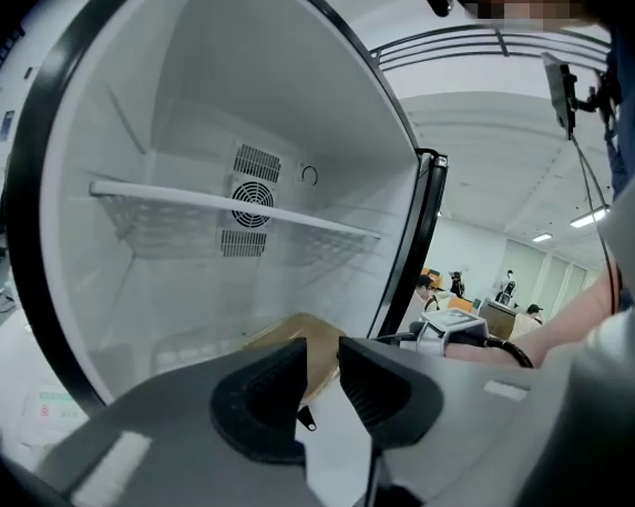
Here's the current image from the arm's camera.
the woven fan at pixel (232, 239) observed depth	Woven fan not visible.
the fan vent at pixel (252, 197) observed depth	27.6 centimeters.
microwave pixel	Not in the image.
